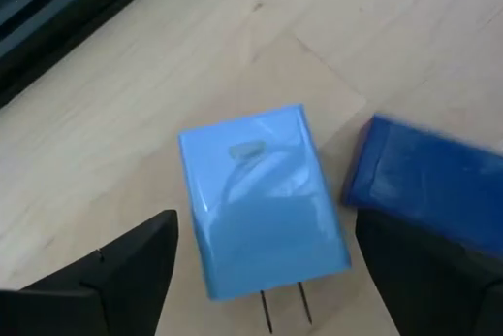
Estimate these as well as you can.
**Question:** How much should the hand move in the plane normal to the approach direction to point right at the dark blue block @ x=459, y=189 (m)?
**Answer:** 0.063 m right, 0.013 m up

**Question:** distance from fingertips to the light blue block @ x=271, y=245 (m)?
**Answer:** 0.018 m

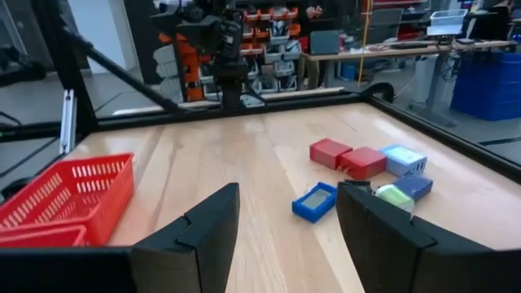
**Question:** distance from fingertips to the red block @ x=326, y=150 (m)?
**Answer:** 0.332 m

